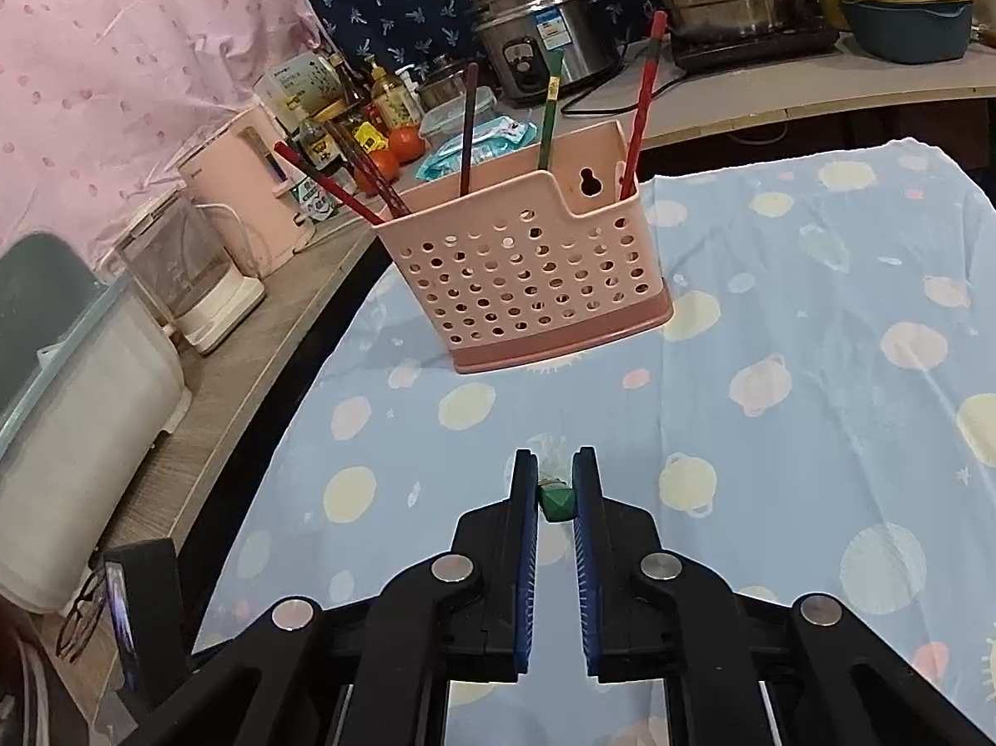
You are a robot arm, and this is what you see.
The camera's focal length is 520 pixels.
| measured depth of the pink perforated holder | 355 mm |
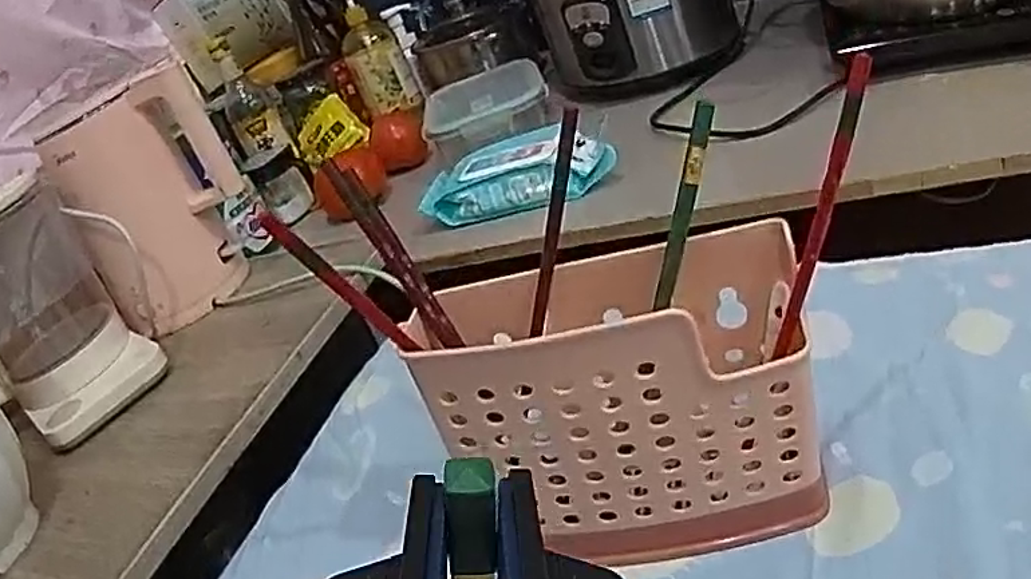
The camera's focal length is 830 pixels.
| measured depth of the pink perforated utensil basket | 369 mm |
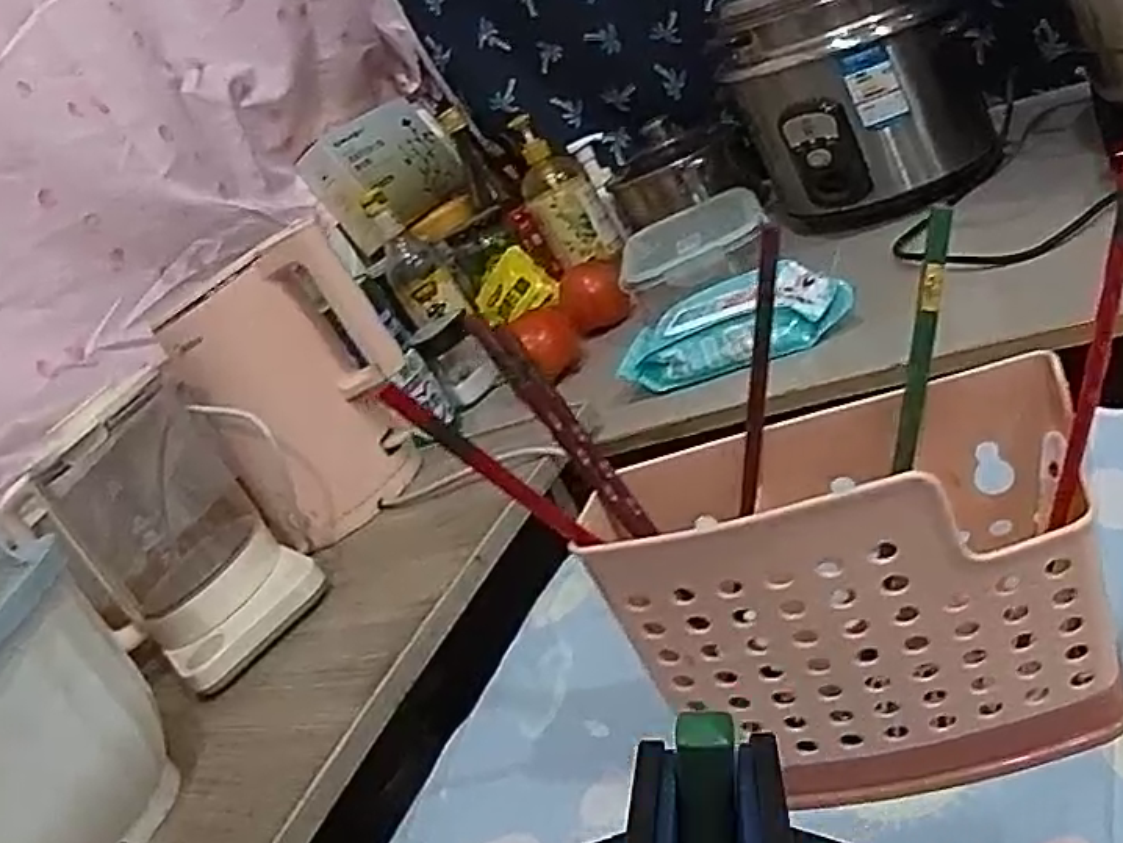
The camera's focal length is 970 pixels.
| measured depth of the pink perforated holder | 340 mm |
